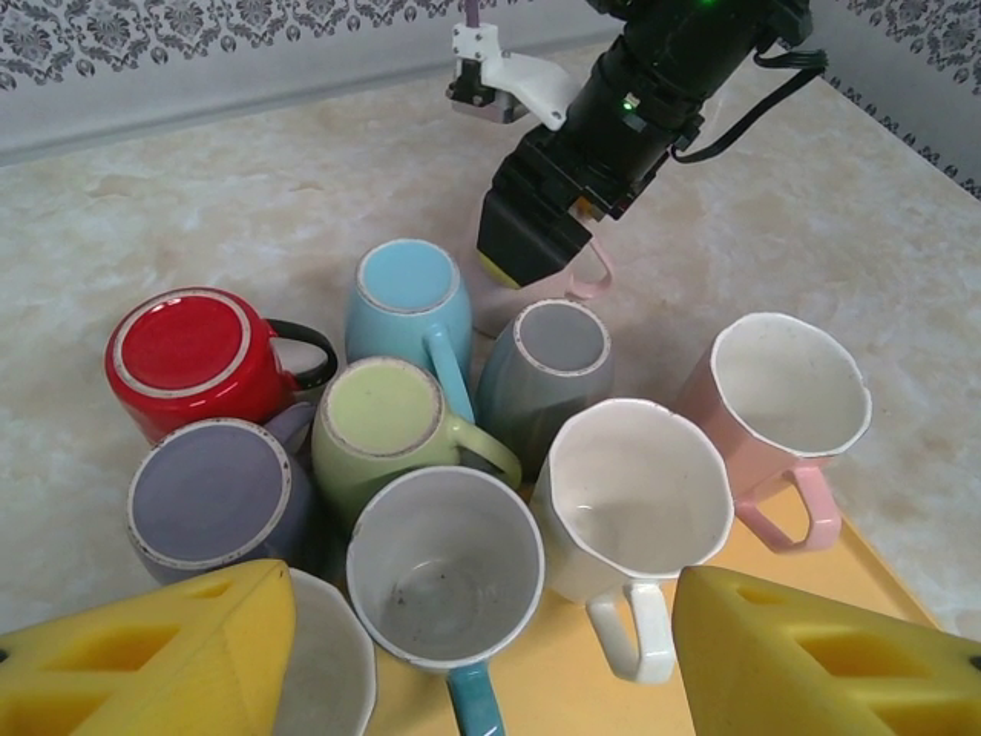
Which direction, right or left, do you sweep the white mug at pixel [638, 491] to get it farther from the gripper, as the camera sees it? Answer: right
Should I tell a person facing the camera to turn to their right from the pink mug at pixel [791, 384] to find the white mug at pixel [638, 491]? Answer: yes
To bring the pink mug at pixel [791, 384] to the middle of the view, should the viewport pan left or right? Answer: right
